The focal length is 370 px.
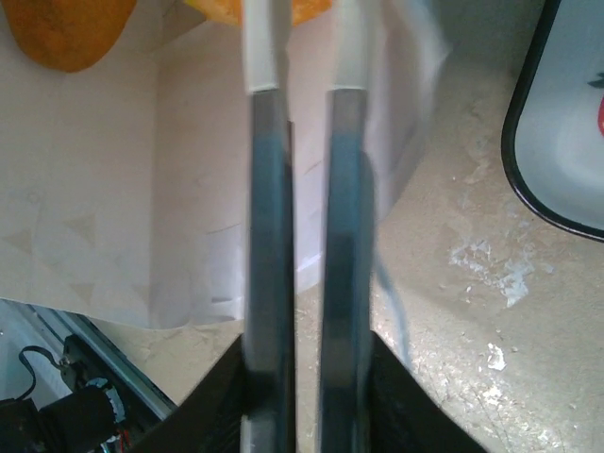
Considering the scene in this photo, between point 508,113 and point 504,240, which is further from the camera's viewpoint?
point 504,240

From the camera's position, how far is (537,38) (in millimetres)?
166

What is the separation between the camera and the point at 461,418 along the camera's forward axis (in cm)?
21.7

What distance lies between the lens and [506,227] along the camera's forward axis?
194mm

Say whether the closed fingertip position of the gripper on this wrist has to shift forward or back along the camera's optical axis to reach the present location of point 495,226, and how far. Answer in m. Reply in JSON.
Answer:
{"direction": "forward", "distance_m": 0.101}

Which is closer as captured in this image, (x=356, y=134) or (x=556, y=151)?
(x=356, y=134)

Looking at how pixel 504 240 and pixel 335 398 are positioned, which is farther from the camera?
pixel 504 240

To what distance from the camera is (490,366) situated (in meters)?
0.21

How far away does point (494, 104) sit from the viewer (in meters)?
0.19

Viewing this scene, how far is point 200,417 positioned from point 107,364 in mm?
427

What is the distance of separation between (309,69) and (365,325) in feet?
0.65

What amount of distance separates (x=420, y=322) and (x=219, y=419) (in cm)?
18.1

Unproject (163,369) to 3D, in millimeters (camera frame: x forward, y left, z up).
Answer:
(364, 137, -144)

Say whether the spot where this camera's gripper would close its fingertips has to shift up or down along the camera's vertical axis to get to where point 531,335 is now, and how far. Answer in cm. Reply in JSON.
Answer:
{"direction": "down", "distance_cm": 2.6}

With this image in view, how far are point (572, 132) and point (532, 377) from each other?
127 millimetres

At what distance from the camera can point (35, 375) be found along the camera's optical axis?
1.720ft

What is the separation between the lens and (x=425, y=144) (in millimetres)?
210

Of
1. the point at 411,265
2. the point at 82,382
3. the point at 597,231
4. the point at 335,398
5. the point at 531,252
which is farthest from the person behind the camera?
the point at 82,382

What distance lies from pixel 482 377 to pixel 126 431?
1.223ft

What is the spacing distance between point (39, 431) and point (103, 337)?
0.345 ft

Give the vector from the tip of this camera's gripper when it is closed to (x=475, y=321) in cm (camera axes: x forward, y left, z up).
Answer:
(11.2, -9.6, -2.2)

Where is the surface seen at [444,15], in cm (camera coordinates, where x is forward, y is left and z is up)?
(19.8, -7.7, 11.3)

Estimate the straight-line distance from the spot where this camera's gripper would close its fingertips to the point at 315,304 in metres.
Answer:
0.17

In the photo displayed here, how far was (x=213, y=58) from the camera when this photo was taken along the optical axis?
28.2 cm

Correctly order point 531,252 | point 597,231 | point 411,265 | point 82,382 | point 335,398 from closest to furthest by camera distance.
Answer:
1. point 335,398
2. point 597,231
3. point 531,252
4. point 411,265
5. point 82,382

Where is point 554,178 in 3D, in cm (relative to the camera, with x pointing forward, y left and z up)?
(17.3, -12.0, 2.2)

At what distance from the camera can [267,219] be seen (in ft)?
0.27
